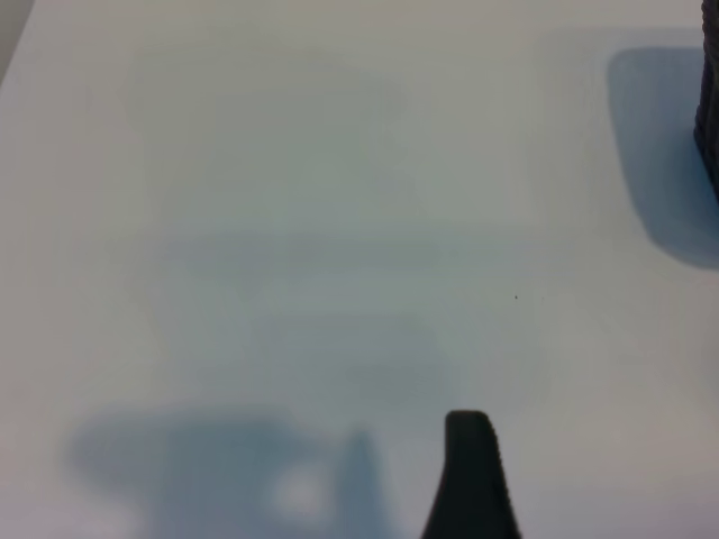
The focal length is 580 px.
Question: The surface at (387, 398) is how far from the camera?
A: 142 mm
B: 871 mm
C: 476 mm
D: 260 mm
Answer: D

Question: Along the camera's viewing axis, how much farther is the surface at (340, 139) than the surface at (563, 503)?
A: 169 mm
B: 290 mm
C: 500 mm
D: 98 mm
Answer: D

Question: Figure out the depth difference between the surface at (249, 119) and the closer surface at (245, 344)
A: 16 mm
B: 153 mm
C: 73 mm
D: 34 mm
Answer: C

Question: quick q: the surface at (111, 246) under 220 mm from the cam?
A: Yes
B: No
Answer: B

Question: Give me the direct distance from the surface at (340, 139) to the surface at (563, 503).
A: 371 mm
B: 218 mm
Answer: B

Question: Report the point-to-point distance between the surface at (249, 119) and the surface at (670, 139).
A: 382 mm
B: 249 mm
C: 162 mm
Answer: B

